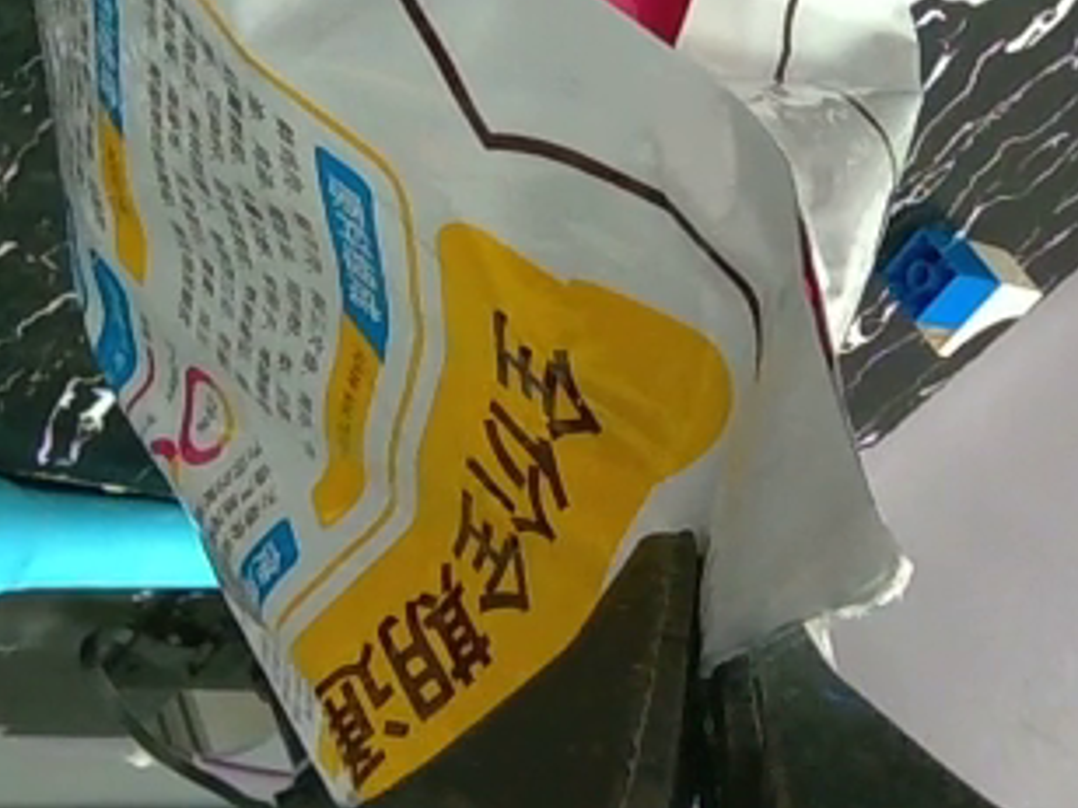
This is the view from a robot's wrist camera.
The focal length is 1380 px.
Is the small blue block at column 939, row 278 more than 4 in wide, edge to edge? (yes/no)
No
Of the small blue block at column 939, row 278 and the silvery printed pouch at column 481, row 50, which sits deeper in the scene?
The small blue block
